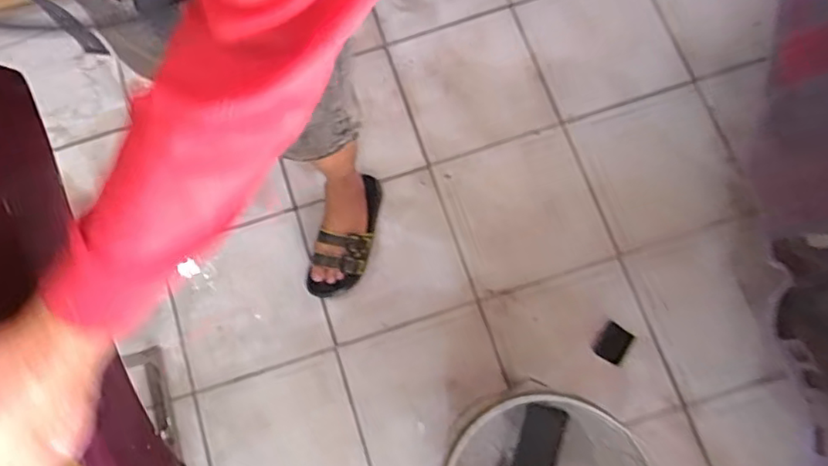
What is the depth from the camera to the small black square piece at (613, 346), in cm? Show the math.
Edge pixels: (622, 327), (603, 360)
True span across the line of sight ≈ 7.5 cm
Apparent span = √((622 − 603)² + (360 − 327)²) = 38 px
Focal length ≈ 610 px
Depth = focal length × true span ÷ apparent span = 610 × 7.5 ÷ 38 = 120.4 cm
